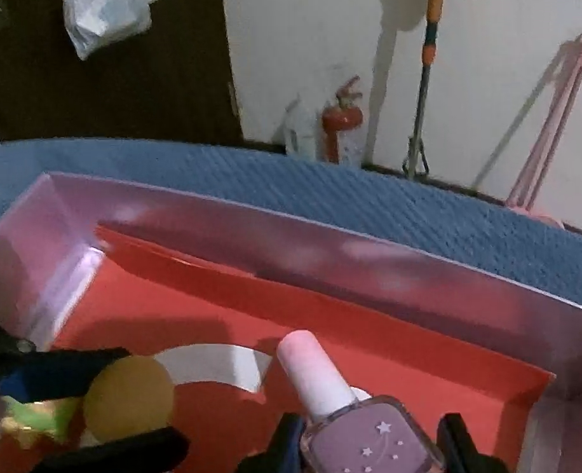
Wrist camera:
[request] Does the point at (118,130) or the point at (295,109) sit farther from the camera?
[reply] The point at (295,109).
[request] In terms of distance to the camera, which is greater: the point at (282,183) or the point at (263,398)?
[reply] The point at (282,183).
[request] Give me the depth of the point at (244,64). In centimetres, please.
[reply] 129.7 cm.
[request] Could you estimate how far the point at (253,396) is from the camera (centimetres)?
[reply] 16.5 cm.
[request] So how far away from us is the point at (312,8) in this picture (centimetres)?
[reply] 104.4 cm.
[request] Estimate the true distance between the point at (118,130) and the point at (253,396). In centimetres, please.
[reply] 101.3 cm.
